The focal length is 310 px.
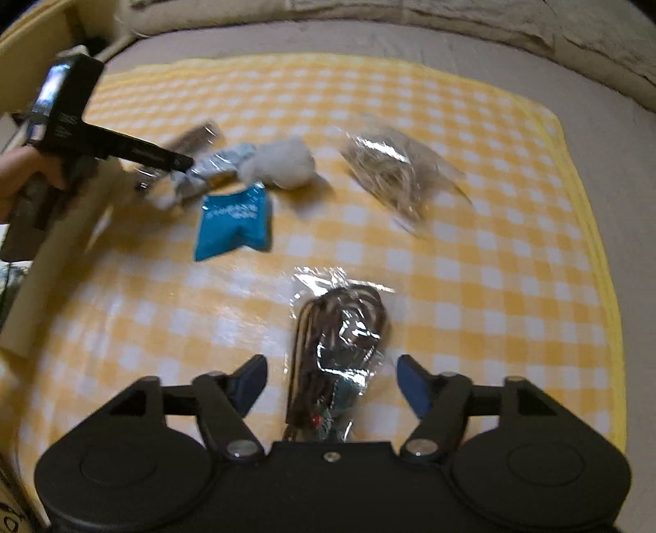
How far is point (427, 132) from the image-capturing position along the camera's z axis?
0.310 metres

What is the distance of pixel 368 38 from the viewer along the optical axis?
1.505 ft

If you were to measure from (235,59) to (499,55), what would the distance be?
55.4 cm

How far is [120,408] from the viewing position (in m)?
0.066

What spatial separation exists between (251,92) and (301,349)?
1.218 ft

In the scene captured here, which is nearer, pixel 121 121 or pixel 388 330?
pixel 388 330

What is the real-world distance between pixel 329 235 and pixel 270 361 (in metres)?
0.108

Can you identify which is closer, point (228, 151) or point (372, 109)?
point (228, 151)

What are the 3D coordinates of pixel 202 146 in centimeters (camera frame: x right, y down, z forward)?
(-15.3, -15.7, 29.9)

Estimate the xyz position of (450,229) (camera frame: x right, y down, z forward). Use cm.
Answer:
(9.8, -4.7, 24.7)

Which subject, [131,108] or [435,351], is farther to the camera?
[131,108]

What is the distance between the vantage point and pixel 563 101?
0.384 metres

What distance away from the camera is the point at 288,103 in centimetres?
34.0

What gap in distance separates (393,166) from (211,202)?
6.31 inches

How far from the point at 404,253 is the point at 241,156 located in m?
0.177

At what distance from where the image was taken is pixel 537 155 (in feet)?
0.996

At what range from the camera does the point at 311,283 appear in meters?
0.223

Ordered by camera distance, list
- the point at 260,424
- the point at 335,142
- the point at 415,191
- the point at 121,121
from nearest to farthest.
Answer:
the point at 260,424 → the point at 415,191 → the point at 335,142 → the point at 121,121

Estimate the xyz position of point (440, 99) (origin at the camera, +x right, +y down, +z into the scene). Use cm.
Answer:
(14.2, -25.4, 34.5)

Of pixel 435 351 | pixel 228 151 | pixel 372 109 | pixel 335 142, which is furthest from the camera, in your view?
pixel 372 109

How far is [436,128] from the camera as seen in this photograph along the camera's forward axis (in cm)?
31.5

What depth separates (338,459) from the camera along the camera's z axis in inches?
2.12

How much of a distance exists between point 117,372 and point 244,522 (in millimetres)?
224
